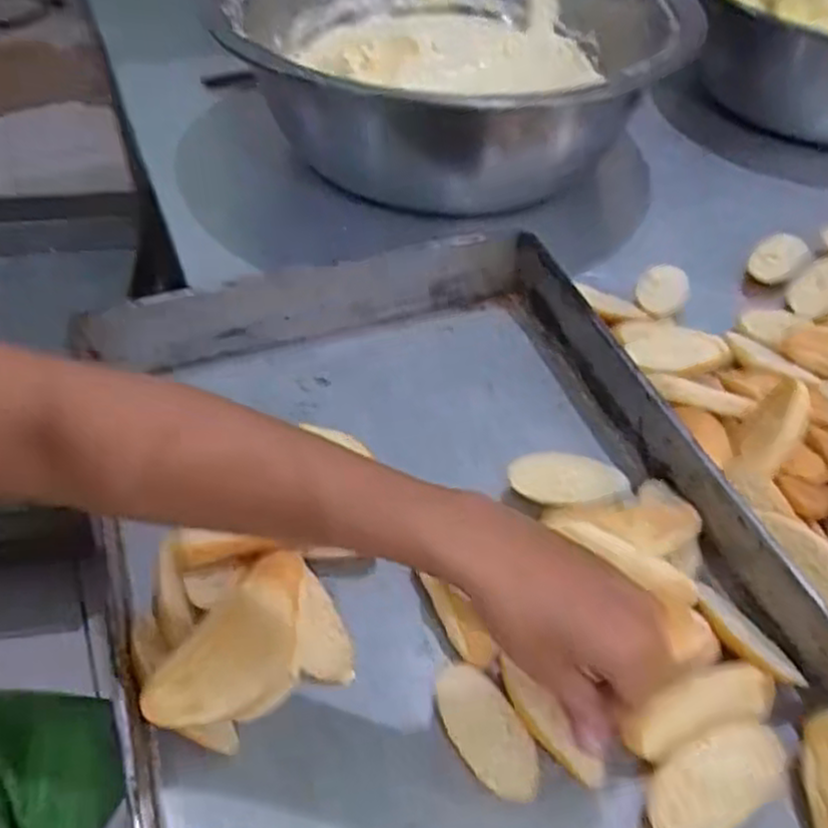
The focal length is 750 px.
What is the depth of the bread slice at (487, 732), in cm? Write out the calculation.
Edge pixels: (444, 667), (532, 799)
Actual size ≈ 8.6 cm
Size in the image = sqrt((532 - 444)^2 + (799 - 667)^2) = 159 px
Distance from the camera = focal length * actual size / size in the image = 750 * 8.6 / 159 = 40.6 cm
